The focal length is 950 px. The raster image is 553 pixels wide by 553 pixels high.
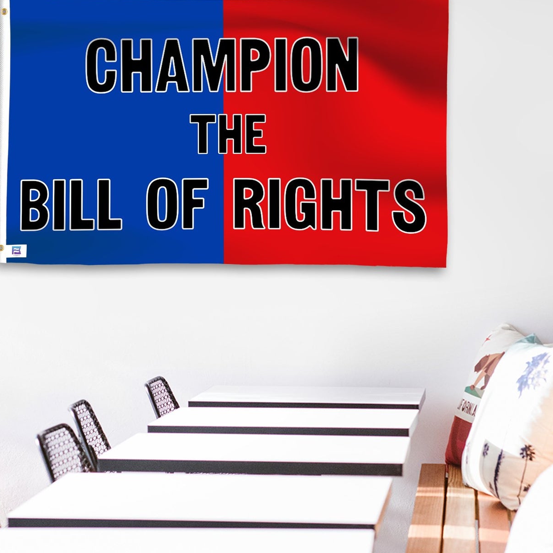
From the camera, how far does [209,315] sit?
4.40 m

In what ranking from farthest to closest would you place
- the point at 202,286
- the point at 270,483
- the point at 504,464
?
1. the point at 202,286
2. the point at 504,464
3. the point at 270,483

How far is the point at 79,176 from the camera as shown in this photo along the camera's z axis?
4414 mm

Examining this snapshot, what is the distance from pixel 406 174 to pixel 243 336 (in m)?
1.04

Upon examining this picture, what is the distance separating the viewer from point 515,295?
4195 mm

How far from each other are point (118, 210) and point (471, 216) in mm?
1591

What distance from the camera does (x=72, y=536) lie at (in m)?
2.02

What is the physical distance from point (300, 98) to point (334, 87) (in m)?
0.16

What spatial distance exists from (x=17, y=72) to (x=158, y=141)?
2.40ft

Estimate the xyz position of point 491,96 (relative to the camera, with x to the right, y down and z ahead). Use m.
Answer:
(0.94, -0.79, 4.21)

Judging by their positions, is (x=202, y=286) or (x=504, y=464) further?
(x=202, y=286)

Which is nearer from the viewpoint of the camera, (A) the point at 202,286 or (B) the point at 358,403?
(B) the point at 358,403

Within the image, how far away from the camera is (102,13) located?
14.5 feet

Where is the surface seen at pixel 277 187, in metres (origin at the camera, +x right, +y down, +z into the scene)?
(0.00, -0.40, 4.31)

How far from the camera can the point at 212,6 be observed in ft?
14.3

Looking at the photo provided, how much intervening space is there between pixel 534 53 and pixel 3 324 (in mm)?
2717

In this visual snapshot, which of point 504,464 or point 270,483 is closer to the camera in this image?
point 270,483

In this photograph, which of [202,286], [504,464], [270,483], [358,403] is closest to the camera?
[270,483]

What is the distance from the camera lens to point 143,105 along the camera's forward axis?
4.39 metres

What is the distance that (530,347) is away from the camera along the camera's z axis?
10.9 feet

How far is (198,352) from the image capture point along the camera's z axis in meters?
4.41

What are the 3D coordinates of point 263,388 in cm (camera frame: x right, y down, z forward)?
(-6, 51, 426)

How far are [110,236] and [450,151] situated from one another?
62.5 inches
